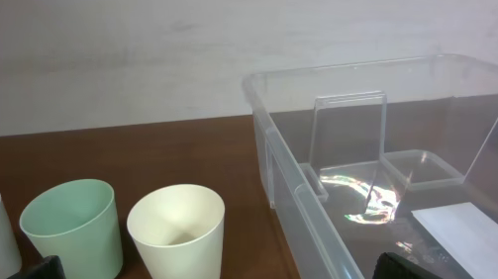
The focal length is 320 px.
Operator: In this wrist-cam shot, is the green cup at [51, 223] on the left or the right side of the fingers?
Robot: Left
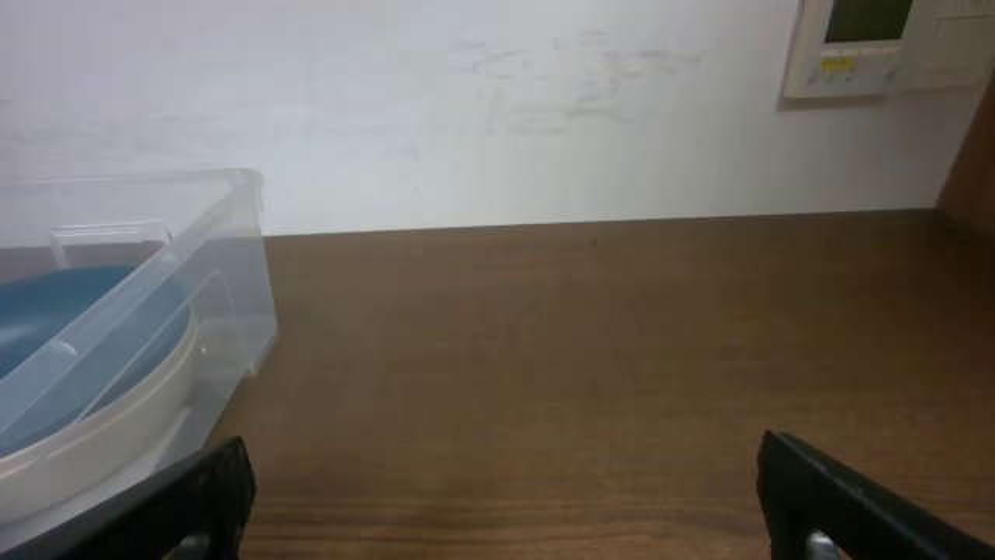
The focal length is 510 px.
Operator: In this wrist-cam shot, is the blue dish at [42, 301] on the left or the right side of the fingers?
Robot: Left
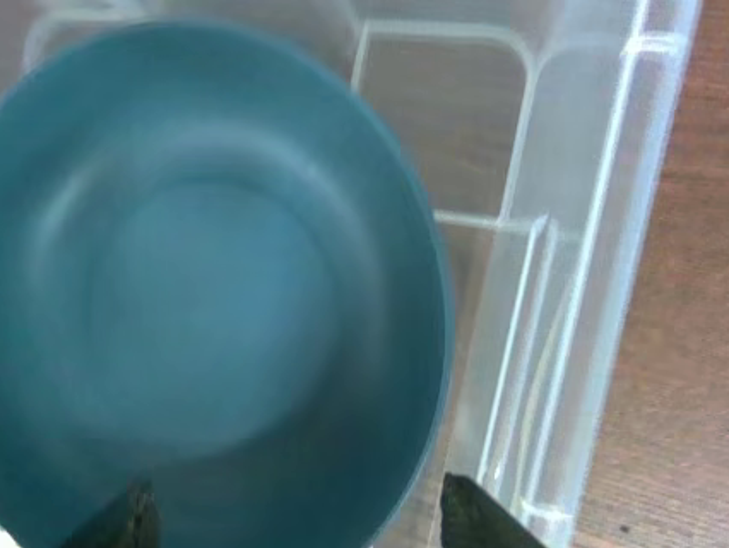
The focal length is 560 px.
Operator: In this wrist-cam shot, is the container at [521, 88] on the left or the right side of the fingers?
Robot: Right
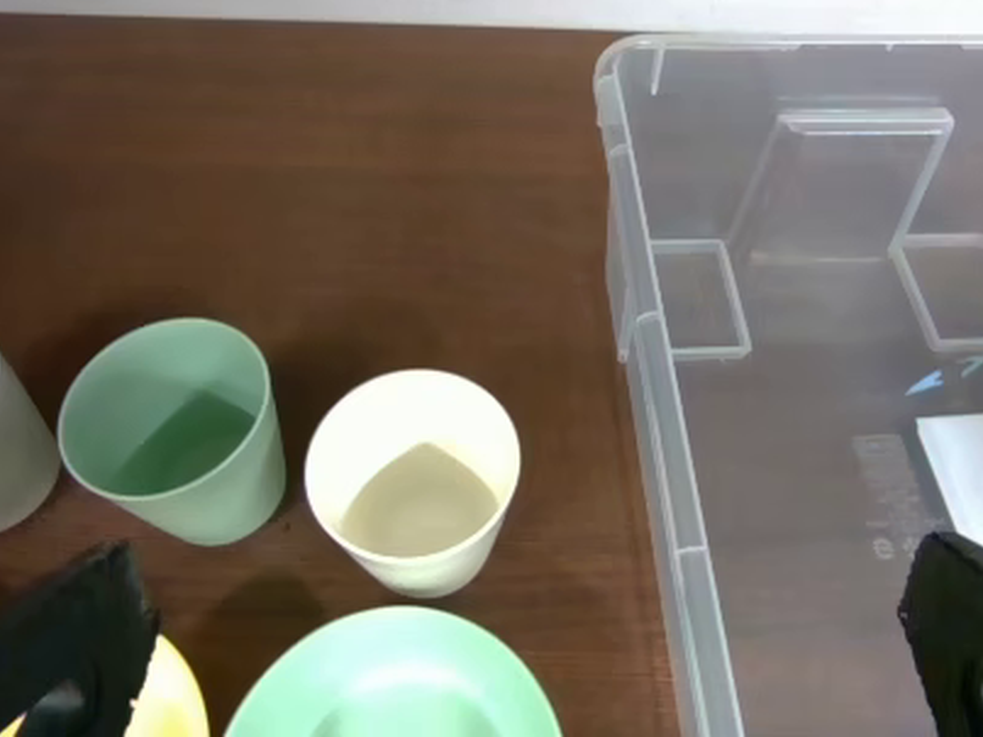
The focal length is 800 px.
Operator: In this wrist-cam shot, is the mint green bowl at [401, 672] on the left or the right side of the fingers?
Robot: Left
